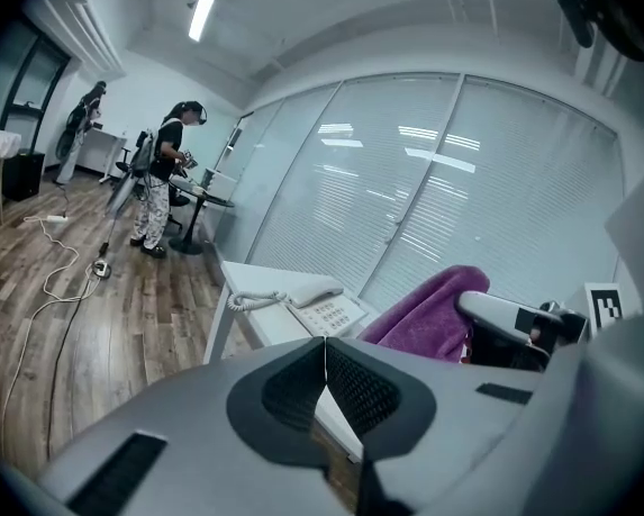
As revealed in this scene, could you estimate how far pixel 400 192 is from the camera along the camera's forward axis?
804mm

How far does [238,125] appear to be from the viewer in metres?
3.077

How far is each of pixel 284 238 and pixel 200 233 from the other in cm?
206.5

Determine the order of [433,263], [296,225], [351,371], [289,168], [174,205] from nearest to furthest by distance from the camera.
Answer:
[351,371], [433,263], [296,225], [289,168], [174,205]

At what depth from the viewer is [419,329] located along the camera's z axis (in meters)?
0.154

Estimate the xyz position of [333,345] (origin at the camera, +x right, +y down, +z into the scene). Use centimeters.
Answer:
(0.7, 5.3, 9.6)

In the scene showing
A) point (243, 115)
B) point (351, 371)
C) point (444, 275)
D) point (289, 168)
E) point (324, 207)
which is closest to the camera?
point (351, 371)

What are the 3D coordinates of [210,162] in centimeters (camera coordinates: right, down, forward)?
(-255.8, -217.5, 320.2)

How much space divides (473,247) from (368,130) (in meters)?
0.987

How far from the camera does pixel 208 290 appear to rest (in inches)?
57.12

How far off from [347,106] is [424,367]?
1.732 metres

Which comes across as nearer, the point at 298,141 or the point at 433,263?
the point at 433,263

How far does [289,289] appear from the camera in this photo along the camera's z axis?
548 mm

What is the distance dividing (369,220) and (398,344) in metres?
0.812

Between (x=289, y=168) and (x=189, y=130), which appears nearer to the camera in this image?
(x=289, y=168)

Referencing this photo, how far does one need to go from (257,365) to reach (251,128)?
3485mm

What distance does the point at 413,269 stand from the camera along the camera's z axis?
734mm

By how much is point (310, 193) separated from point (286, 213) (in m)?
0.269

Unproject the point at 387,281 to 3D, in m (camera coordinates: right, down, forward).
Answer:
(0.318, 0.117, 0.797)

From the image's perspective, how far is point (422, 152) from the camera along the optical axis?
755mm

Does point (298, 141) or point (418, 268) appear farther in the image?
point (298, 141)

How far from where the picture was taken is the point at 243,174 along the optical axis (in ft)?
6.761

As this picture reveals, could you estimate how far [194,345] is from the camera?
2.905 feet
